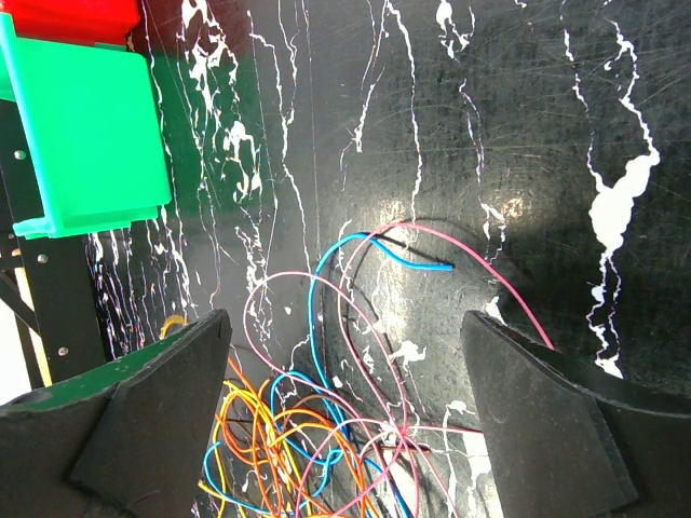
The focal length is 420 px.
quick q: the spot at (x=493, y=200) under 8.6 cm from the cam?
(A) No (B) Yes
A

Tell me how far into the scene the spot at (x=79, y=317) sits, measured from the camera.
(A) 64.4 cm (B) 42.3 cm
B

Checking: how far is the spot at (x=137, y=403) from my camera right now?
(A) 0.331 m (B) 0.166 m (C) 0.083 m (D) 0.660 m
C

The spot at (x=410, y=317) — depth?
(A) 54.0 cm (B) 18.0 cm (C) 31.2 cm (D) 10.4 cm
B

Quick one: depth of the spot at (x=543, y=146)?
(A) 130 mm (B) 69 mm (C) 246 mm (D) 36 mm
A

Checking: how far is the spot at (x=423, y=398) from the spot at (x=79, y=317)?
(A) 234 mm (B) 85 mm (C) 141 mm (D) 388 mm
D

